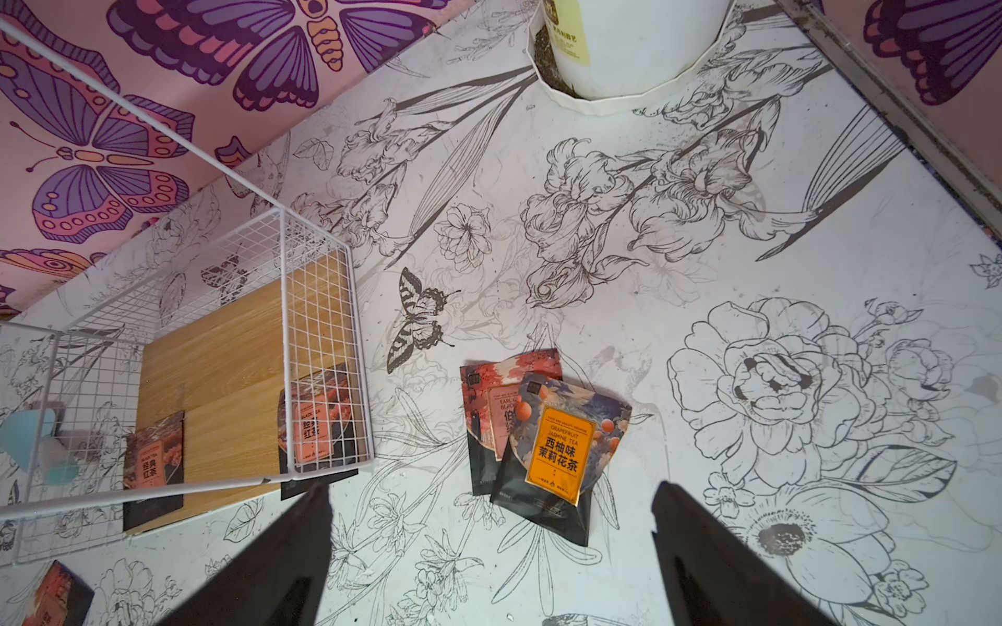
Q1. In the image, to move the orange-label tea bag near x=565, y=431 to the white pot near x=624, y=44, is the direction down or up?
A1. up

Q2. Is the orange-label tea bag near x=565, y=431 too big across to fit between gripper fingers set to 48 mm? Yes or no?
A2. no

